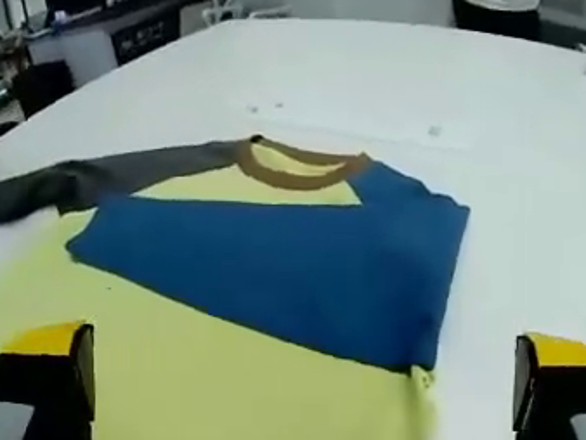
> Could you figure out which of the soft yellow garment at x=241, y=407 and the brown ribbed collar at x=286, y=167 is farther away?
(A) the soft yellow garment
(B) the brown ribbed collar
B
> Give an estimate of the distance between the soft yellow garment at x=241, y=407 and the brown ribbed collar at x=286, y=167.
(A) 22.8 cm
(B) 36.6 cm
A
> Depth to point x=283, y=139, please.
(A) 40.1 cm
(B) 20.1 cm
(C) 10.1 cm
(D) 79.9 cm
A
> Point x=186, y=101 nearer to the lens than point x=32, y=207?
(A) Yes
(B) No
B
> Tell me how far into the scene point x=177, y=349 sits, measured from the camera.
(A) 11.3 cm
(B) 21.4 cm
B
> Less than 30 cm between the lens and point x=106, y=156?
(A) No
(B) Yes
A
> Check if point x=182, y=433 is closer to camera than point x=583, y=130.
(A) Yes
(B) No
A
